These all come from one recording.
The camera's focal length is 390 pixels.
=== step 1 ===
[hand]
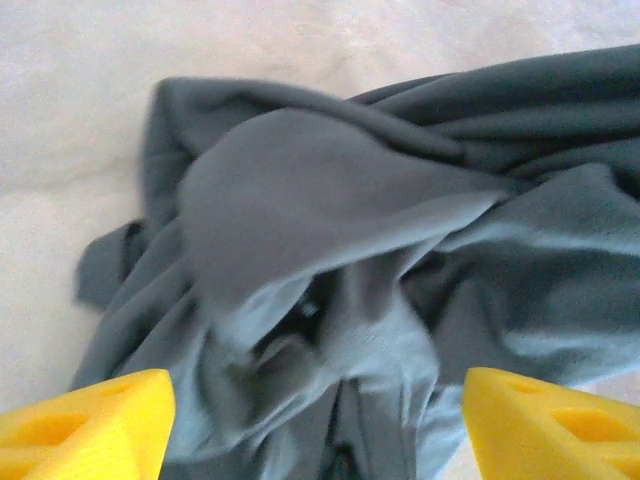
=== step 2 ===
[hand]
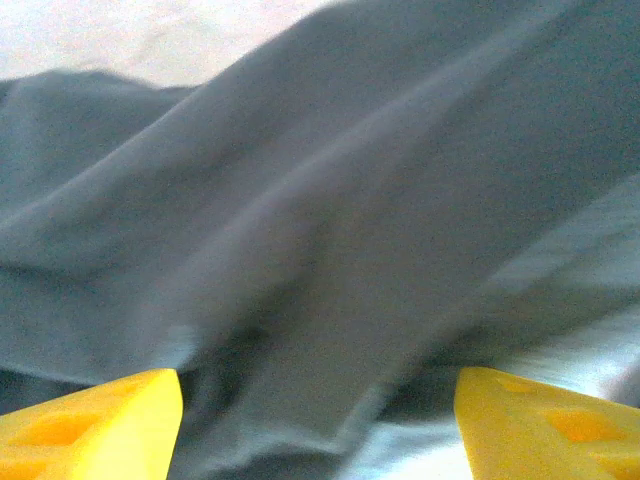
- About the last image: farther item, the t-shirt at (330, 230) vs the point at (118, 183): The point at (118, 183)
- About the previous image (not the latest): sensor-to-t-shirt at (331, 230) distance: 6 inches
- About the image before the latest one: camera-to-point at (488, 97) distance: 7 inches
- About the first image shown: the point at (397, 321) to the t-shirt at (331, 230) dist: 2 inches
